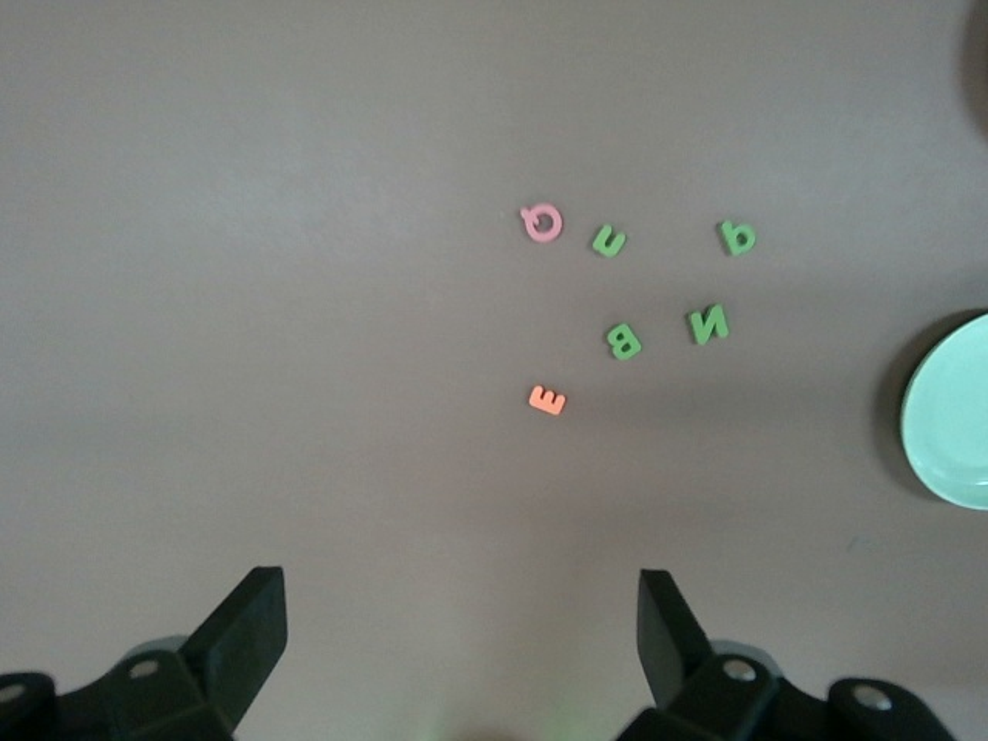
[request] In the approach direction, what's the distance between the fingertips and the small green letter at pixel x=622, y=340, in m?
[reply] 0.408 metres
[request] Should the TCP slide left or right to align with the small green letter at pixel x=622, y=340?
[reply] right
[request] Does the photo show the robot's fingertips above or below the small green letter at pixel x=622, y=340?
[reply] below
